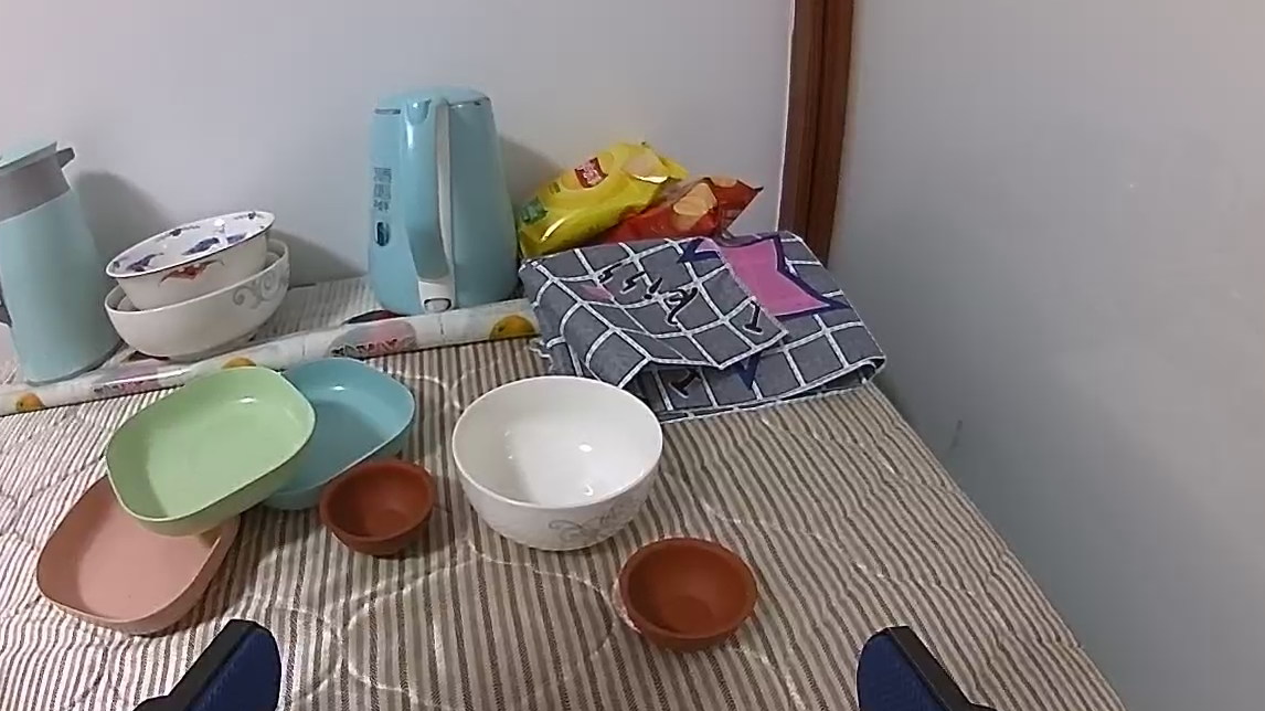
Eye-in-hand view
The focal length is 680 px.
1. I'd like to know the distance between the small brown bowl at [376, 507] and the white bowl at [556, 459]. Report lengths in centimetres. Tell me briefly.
Best guess: 12.0 cm.
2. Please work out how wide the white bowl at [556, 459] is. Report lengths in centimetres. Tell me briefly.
Close to 12.3 cm.
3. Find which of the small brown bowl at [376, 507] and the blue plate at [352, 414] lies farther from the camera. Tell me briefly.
The blue plate, it's more distant.
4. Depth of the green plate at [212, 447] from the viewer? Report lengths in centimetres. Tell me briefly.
About 42.7 cm.
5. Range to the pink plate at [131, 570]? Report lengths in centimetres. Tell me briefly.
Looks like 37.5 cm.
